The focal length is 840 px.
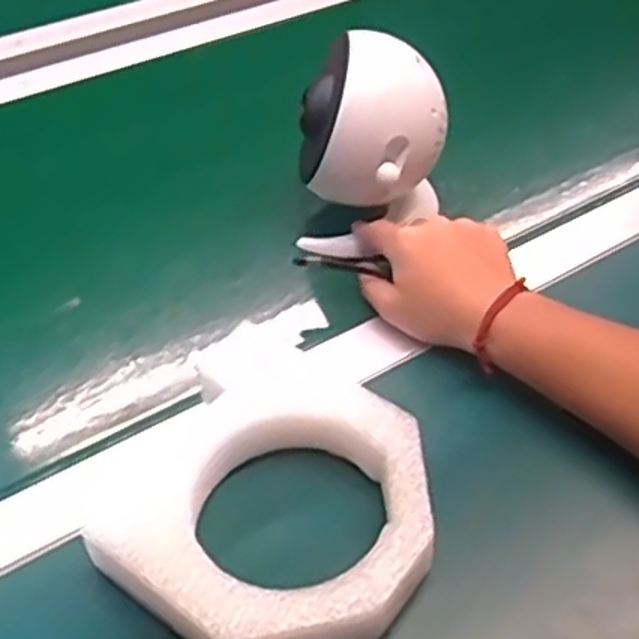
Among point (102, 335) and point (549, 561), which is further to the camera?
point (102, 335)

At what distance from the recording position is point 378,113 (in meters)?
0.522

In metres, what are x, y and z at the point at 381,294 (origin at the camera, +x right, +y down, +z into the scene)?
(0.040, -0.016, 0.531)

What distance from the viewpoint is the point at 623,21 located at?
4.206 feet

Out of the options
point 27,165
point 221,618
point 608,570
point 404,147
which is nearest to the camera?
point 221,618

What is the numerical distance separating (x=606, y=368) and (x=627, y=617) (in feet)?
0.426

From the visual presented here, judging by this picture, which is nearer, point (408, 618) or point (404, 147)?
point (408, 618)

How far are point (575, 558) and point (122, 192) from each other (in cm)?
55.6

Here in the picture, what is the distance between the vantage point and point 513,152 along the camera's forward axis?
1.583 m

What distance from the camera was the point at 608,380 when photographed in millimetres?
460

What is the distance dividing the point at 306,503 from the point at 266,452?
3.6cm

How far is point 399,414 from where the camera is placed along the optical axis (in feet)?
1.469

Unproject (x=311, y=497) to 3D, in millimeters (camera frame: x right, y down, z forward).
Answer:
(-4, 95, 460)

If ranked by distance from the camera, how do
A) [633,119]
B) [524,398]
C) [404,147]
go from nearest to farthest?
[524,398] < [404,147] < [633,119]

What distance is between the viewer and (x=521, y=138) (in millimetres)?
1550

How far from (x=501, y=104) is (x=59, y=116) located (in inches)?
36.39

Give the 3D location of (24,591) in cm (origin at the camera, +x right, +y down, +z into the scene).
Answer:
(-14.3, 13.2, 43.3)

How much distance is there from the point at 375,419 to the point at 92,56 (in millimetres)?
542

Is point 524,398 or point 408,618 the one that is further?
point 524,398

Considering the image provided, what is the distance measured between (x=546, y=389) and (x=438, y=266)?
0.096 metres

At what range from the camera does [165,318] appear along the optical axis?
2.819 ft

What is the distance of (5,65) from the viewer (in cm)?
81.1

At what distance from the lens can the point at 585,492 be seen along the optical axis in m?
0.448
